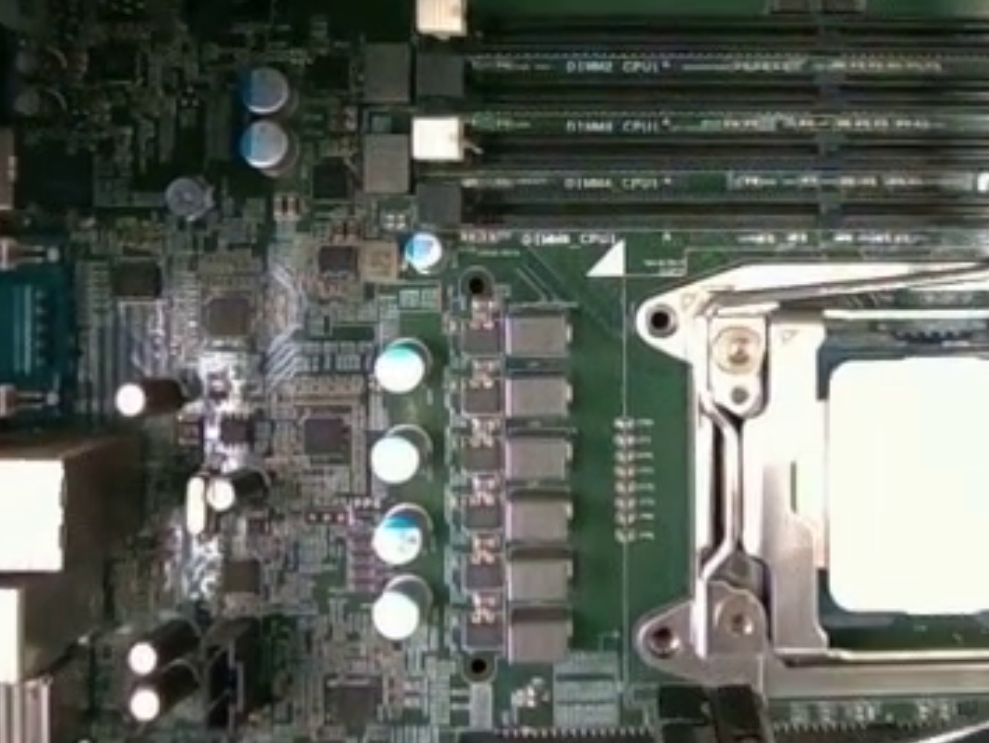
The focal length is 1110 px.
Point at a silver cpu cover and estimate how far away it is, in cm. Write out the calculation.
Pixel: (934, 442)
Endpoints: (924, 263), (924, 694)
Size in pixels = 694 - 263 = 431 px
True size: about 7.5 cm
Depth = focal length * true size / size in pixels = 1110 * 7.5 / 431 = 19.3 cm
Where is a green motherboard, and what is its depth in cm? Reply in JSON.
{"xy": [367, 202], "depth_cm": 19.2}
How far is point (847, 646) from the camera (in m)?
0.191
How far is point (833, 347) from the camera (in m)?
0.189
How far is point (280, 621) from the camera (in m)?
0.190
